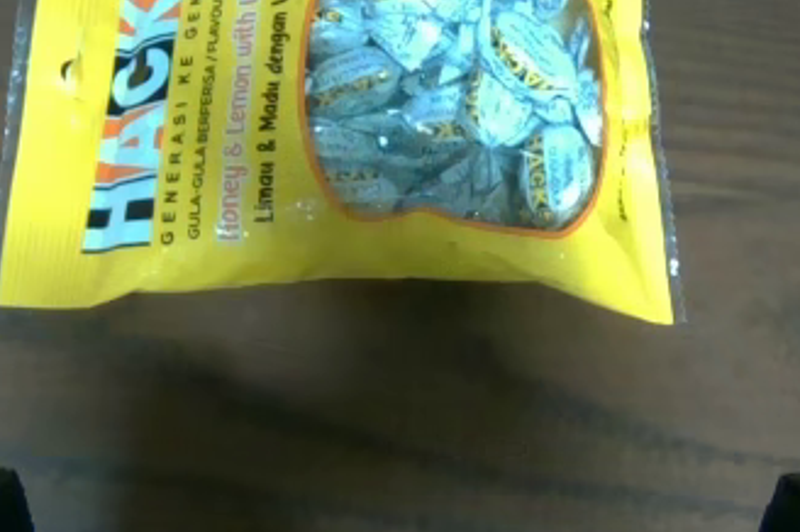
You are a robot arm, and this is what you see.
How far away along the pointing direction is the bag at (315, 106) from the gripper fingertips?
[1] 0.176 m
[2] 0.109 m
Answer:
2
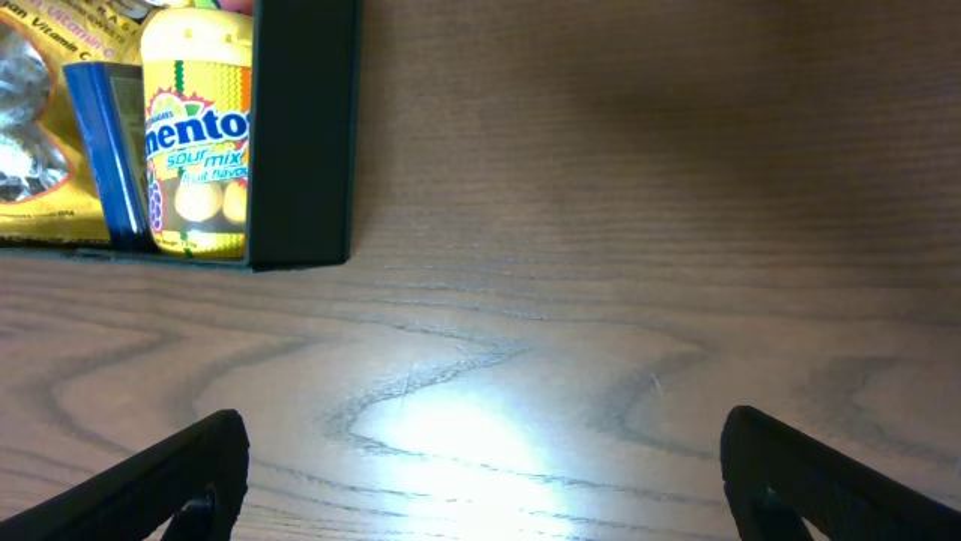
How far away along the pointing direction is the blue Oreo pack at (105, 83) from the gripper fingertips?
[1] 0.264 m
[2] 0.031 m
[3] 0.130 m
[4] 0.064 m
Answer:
3
